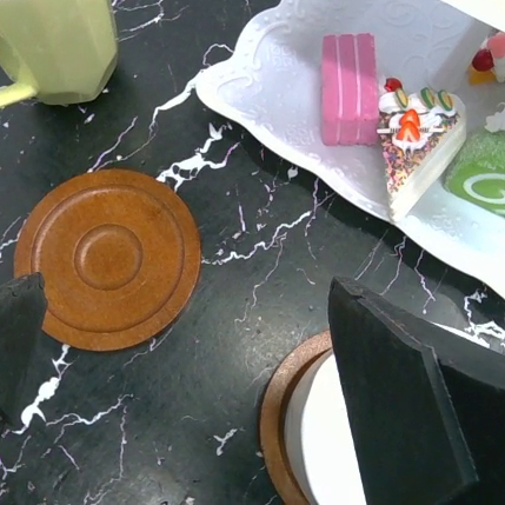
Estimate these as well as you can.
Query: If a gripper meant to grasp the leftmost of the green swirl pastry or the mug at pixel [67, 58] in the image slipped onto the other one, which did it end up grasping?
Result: The green swirl pastry
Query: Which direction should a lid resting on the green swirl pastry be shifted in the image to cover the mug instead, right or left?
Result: Left
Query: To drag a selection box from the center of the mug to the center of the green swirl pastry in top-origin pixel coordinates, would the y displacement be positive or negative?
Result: Positive
